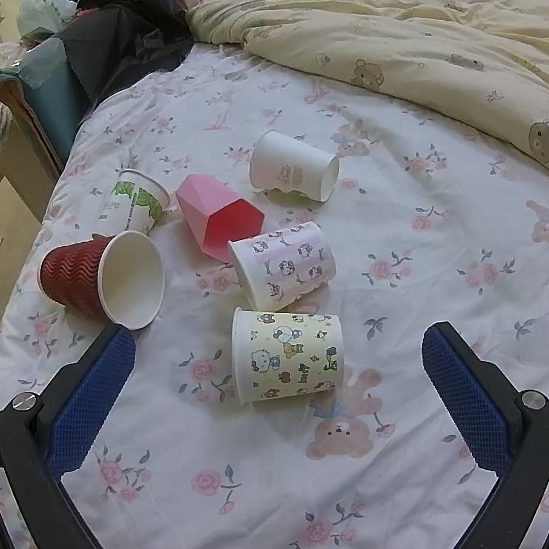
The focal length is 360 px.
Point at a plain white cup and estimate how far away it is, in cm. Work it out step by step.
Position in the image: (284, 163)
Endpoints: (286, 191), (302, 142)
Apparent size = √((302 - 286)² + (191 - 142)²) = 52 px
Real size ≈ 5.5 cm
Distance = focal length × real size / apparent size = 360 × 5.5 / 52 = 38.1 cm
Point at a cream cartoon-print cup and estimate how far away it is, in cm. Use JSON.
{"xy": [281, 353], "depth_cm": 21.2}
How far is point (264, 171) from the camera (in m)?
0.376
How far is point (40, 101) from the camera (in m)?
0.505
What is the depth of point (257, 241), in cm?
27.5
